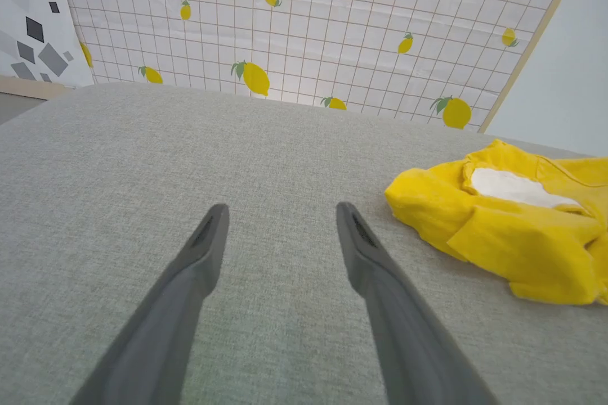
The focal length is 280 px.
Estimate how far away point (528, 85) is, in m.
0.829
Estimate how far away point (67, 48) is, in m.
0.863
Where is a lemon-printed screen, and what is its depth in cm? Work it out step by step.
Pixel: (308, 50)
Edge pixels: (92, 65), (519, 65)
Size in pixels = 519 − 92 = 427 px
Real size ≈ 122.1 cm
Distance from the camera = focal length × real size ÷ size in pixels = 280 × 122.1 ÷ 427 = 80.1 cm
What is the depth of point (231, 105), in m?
0.315
